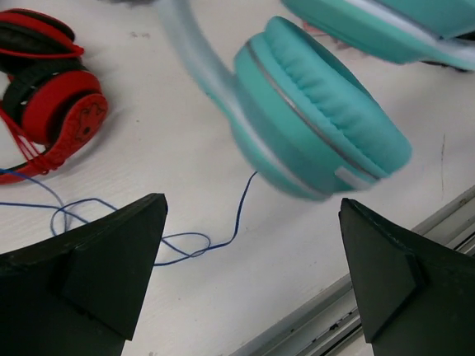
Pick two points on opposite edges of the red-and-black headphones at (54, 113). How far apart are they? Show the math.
Physical span ~ 14.6 cm
Edges: (54, 18), (54, 169)
Apparent span = 169 - 18 = 151 px
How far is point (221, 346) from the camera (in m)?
0.344
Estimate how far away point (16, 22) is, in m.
0.285
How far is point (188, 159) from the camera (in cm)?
38.2
